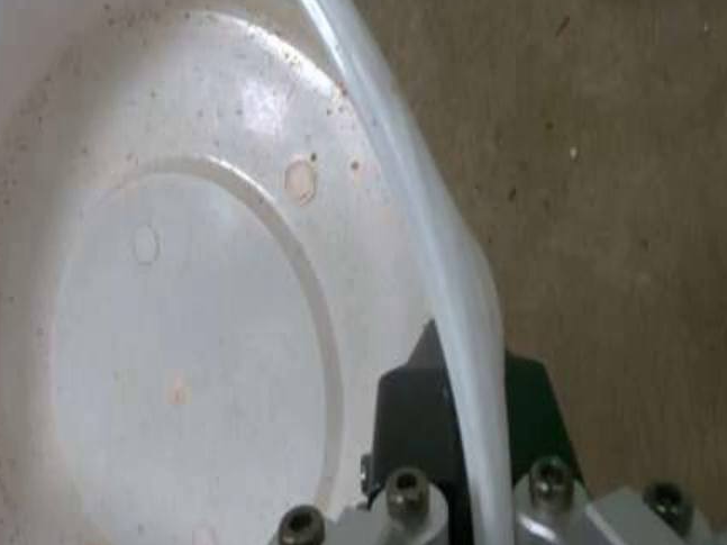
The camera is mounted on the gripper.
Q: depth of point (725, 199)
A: Estimated at 59.2 cm.
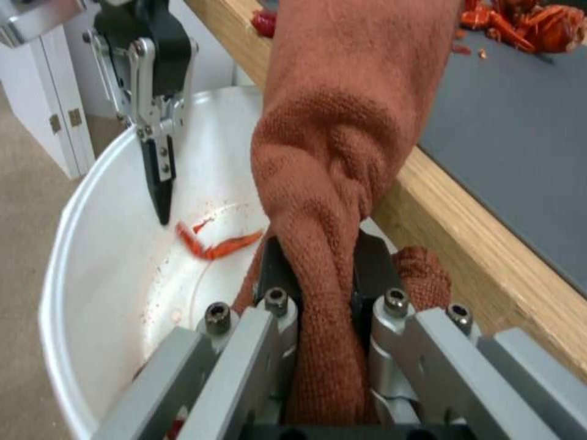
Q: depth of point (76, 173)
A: Estimated at 117.7 cm.
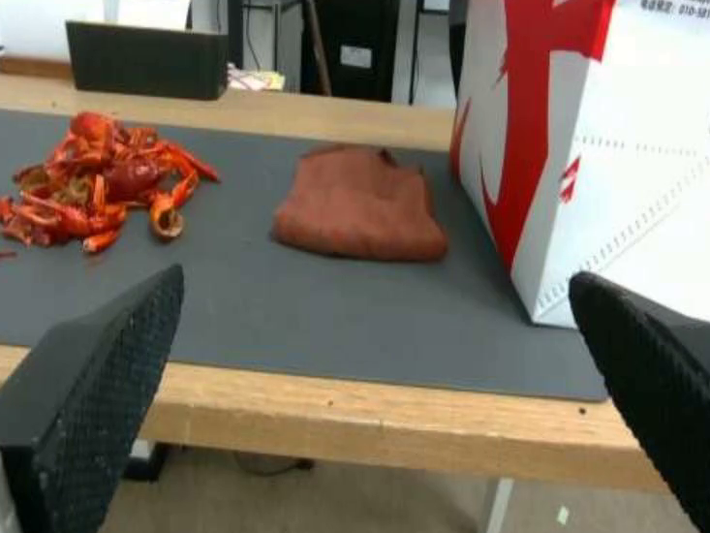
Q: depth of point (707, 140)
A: Estimated at 34.2 cm.
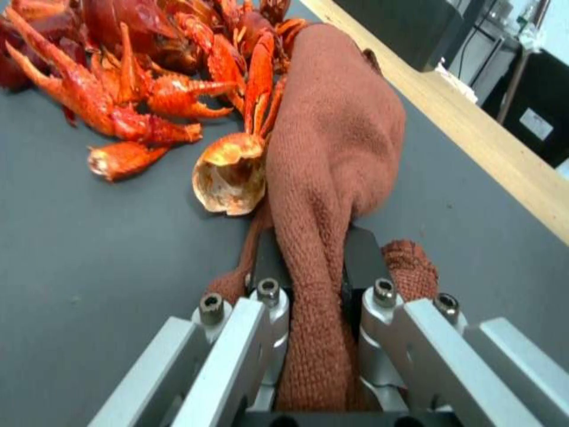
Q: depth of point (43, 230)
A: Estimated at 11.3 cm.
